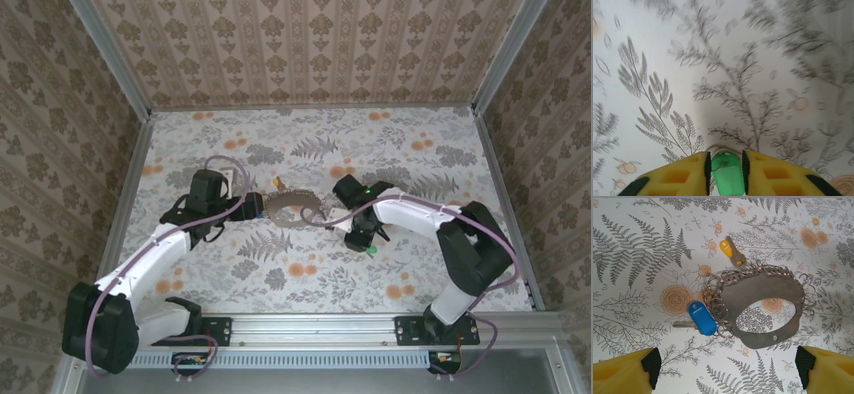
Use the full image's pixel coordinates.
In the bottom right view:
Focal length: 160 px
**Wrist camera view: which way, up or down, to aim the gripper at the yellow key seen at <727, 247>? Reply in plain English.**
Up.

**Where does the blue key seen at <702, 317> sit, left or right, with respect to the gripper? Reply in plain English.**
Hmm, left.

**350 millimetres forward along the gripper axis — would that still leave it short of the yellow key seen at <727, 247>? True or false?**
false

